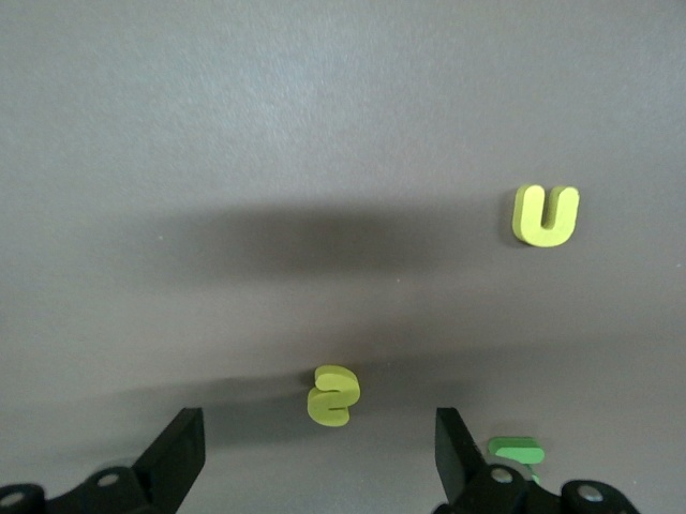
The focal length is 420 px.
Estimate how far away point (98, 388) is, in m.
0.172
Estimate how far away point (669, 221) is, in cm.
17.6
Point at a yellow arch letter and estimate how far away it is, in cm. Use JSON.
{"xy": [547, 214], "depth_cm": 17.0}
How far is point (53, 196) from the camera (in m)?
0.154
